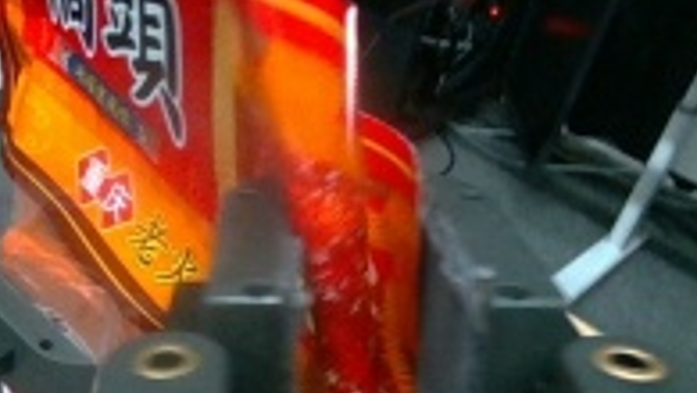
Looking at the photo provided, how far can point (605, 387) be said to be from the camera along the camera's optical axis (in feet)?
0.222

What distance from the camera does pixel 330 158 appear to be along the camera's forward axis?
3.60 inches

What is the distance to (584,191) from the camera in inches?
82.26

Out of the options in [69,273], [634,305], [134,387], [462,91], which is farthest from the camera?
[462,91]

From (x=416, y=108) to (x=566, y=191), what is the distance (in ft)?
1.470

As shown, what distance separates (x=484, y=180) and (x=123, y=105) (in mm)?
1917

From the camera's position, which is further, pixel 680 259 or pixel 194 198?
pixel 680 259

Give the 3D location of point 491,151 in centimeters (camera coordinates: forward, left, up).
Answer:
(215.0, -38.0, 12.0)

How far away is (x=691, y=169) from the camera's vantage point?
1.739 meters

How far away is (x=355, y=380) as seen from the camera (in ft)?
0.315

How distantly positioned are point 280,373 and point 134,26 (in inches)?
3.07

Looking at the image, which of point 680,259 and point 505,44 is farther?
point 505,44

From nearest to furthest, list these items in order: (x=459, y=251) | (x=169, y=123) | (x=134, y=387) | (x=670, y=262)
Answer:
(x=134, y=387) → (x=459, y=251) → (x=169, y=123) → (x=670, y=262)

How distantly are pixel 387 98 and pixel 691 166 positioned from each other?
26.38 inches

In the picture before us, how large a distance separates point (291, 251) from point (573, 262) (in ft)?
5.765

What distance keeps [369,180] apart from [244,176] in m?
0.026

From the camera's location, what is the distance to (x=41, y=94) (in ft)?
0.500

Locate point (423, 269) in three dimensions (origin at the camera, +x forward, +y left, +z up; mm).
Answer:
(94, -9, -9)

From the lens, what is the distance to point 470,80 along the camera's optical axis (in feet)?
7.071

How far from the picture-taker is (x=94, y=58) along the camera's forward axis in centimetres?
14.0

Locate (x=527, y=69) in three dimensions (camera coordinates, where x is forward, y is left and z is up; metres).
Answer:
(2.087, -0.460, 0.331)

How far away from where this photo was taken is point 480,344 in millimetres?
76
